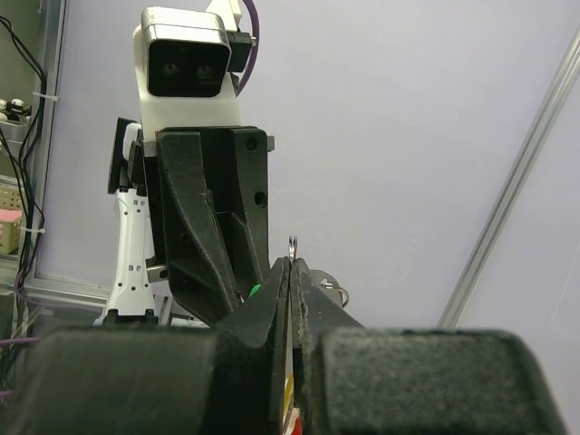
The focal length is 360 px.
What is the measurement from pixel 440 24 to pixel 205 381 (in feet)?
2.893

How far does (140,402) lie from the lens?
0.030 metres

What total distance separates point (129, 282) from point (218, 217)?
1.106 ft

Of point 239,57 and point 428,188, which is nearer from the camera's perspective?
point 239,57

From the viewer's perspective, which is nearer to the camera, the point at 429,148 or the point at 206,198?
the point at 206,198

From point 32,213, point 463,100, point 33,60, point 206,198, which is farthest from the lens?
point 463,100

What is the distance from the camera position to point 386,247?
877 millimetres

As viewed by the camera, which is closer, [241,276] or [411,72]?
[241,276]

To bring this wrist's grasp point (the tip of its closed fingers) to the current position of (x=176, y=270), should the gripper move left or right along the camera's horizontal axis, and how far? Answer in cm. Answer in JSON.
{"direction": "left", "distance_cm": 6.8}

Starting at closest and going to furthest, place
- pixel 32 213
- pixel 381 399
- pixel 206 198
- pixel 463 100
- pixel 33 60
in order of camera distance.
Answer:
1. pixel 381 399
2. pixel 206 198
3. pixel 33 60
4. pixel 32 213
5. pixel 463 100

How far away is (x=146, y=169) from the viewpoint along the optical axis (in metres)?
0.204

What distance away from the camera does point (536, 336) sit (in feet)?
2.417

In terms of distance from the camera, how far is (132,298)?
0.481 meters

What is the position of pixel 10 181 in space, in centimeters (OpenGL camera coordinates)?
(-77.2, 10.9, -95.7)

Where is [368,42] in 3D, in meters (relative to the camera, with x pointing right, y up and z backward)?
(0.154, 0.367, -0.721)

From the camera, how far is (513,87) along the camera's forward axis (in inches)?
31.69

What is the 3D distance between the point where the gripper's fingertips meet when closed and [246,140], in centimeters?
9.0

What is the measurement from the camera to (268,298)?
100 millimetres

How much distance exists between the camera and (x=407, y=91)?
766 millimetres

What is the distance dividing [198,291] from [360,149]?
0.646 meters

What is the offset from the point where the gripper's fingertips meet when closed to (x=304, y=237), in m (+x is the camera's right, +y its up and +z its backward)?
(0.028, -0.019, -0.681)

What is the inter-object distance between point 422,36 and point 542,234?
50.3cm

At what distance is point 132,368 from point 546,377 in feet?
2.949

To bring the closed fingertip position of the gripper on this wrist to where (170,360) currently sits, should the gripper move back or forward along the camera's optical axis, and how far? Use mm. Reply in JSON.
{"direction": "back", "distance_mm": 117}

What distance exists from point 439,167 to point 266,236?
74.4cm

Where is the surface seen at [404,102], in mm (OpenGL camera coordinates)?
(244, 260, -773)

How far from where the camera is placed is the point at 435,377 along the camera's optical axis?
0.031 meters
